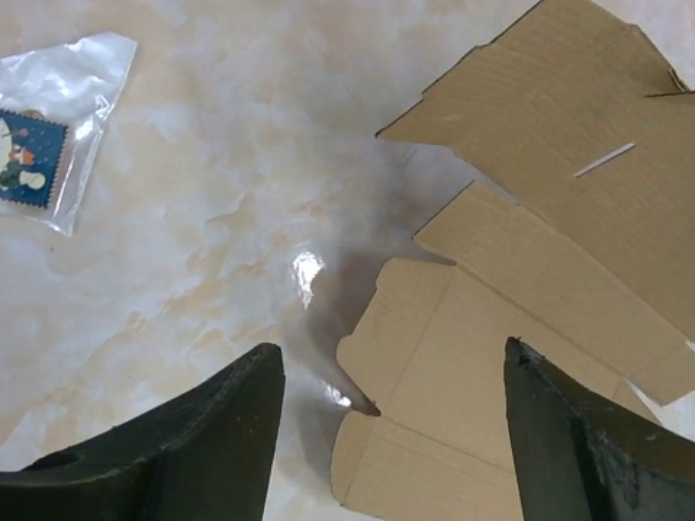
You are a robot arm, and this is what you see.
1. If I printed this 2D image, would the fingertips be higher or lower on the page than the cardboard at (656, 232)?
The fingertips are lower in the 2D image.
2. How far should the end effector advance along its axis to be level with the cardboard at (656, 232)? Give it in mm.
Around 126mm forward.
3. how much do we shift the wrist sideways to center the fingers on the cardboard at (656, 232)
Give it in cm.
13.5cm to the right or so.
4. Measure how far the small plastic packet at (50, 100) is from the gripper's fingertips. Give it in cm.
The small plastic packet at (50, 100) is 20.5cm away.
